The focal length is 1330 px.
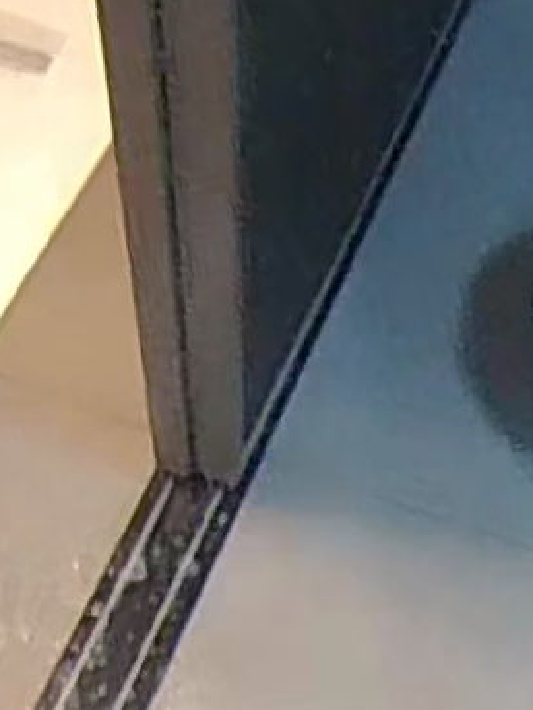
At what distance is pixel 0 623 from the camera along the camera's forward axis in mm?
1170

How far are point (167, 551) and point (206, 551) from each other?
0.036 metres

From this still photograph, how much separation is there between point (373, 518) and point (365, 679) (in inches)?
6.62

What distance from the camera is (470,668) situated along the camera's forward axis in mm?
1137

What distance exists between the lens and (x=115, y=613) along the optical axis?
114.5cm

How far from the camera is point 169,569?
1.176 m

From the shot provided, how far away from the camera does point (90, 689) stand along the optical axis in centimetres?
110.9

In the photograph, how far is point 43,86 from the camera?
1.620 metres

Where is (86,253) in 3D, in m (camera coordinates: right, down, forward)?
(-0.169, -0.094, 1.286)

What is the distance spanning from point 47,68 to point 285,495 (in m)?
0.602

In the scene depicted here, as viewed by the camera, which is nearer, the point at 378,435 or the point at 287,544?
the point at 287,544

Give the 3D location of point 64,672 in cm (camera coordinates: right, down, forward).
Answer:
(-17.0, 26.8, 112.0)

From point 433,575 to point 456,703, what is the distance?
0.421 feet

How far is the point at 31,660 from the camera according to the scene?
1143mm

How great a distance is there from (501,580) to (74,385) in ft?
1.487

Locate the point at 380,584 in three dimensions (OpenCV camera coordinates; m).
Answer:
(0.103, 0.209, 1.190)

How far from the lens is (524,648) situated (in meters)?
1.141

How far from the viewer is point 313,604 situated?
3.848 feet

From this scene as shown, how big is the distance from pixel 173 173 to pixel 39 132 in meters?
0.424
